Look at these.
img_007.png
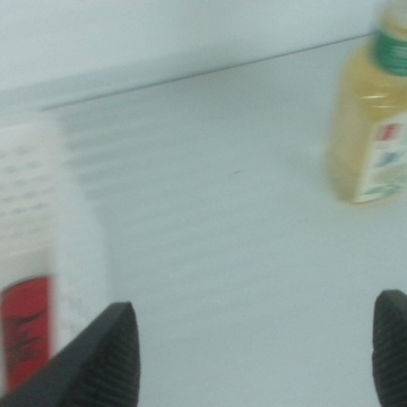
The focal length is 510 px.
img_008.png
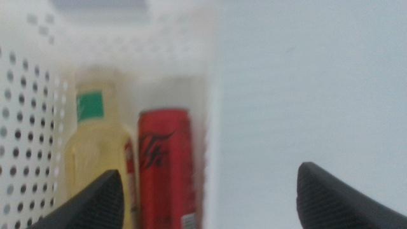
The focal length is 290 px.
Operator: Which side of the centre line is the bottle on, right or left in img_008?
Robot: left
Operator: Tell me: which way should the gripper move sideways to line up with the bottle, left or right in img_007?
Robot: right
